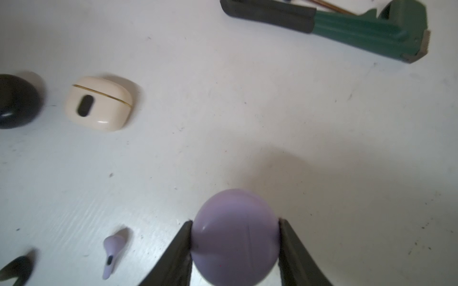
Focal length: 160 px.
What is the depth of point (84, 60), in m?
0.17
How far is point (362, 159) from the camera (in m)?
0.16
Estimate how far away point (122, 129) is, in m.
0.16
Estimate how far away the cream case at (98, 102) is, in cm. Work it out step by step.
Actual span: about 4.4 cm
Edge pixels: (90, 127), (107, 80)
Apparent span = sqrt((107 - 90)^2 + (127 - 80)^2) = 50 px
Distance from the camera = focal length * actual span / apparent span = 160 * 4.4 / 50 = 14.1 cm
